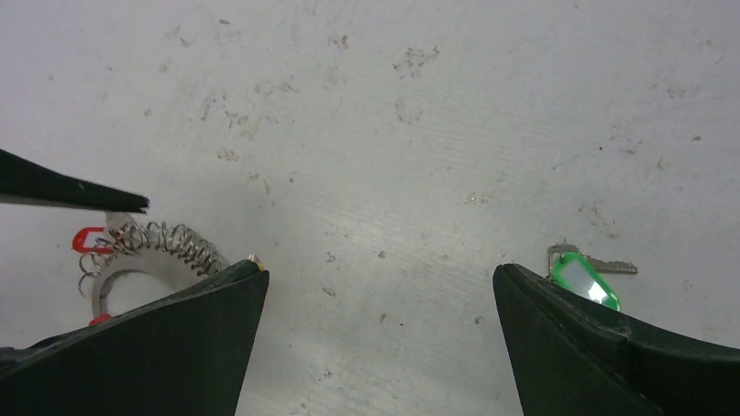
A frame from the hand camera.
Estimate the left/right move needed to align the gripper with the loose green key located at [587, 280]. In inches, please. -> Right: 5 inches
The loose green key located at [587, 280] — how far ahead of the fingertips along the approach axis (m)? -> 0.04 meters
